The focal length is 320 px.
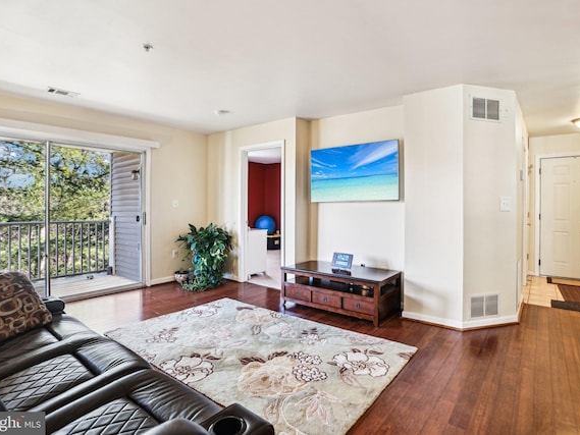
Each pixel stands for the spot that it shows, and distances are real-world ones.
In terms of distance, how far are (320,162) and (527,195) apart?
344 cm

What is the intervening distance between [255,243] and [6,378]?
4.00m

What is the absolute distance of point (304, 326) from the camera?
3163 millimetres

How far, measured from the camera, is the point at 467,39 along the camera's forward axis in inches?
87.5

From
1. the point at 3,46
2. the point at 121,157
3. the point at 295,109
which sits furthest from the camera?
the point at 121,157

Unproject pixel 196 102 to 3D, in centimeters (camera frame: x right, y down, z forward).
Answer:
(-109, -134, 378)

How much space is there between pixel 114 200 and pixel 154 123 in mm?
1484

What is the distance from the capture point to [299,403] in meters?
1.90

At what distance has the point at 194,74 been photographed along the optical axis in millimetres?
2967

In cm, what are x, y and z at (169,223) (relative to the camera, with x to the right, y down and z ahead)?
(-189, 10, 514)

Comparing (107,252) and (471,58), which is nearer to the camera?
(471,58)

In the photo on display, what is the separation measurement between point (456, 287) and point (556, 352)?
881 millimetres

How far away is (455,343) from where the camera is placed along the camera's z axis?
2752 millimetres

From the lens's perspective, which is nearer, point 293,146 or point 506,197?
point 506,197

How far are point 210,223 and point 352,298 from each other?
3.05 m

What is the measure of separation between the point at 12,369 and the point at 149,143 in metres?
3.74

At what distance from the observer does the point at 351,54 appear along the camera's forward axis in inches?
98.8

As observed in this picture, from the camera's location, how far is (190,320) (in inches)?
132

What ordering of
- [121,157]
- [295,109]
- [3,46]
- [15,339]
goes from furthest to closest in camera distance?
[121,157], [295,109], [3,46], [15,339]

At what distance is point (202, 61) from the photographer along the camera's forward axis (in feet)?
8.80

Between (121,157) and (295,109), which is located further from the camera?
(121,157)

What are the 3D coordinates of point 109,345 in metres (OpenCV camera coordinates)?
(-0.99, 0.71, 1.81)

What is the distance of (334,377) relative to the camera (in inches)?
86.3
